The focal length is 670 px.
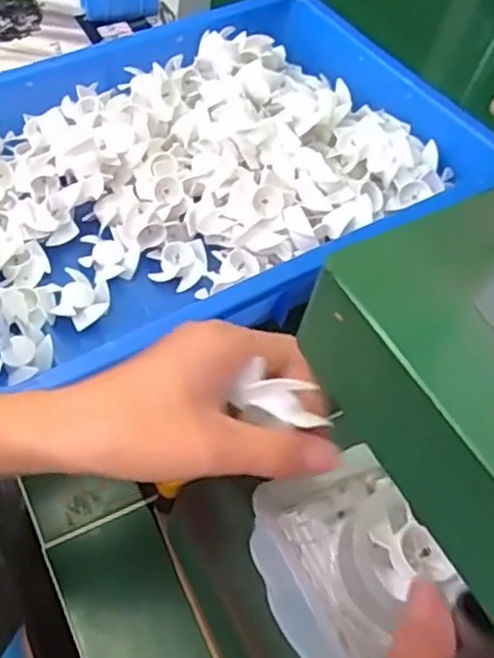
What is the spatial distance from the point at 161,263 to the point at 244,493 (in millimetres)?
203

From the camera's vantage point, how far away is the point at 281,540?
35.2 centimetres

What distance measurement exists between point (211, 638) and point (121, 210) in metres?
0.299

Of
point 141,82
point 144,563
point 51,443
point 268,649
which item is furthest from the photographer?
point 141,82

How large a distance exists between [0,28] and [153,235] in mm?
351

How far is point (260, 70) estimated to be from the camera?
1.862ft

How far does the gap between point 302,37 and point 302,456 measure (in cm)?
50.5

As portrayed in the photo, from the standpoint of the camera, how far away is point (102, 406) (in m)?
0.288

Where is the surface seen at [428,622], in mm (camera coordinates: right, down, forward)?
(60, 100, 252)

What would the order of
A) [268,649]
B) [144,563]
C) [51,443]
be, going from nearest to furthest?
[51,443] < [268,649] < [144,563]

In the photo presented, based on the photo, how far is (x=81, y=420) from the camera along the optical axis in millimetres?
285

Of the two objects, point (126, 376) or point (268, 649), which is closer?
point (126, 376)

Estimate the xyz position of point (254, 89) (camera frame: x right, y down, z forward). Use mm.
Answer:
(5, -207, 567)

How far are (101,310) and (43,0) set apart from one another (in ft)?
1.485

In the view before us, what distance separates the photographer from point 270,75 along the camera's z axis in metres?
0.571

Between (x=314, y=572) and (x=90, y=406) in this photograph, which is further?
(x=314, y=572)

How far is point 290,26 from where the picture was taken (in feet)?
2.139

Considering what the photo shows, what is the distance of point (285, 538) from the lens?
35.1 cm

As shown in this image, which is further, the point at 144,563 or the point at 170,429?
the point at 144,563

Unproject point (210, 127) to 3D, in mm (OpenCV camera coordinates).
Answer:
(-31, -167, 542)

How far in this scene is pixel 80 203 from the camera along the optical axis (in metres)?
0.494

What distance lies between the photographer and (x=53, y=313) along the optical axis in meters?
0.463

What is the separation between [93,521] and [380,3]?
1757 mm
